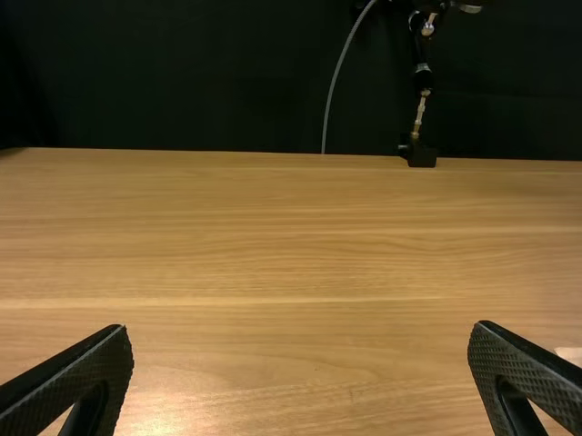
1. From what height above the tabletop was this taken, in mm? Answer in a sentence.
The lens's height over the tabletop is 223mm.
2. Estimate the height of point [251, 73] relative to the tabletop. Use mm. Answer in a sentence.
Relative to the tabletop, the height of point [251, 73] is 108mm.
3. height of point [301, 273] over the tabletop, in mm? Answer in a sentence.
Measured up from the tabletop, point [301, 273] is at 0mm.
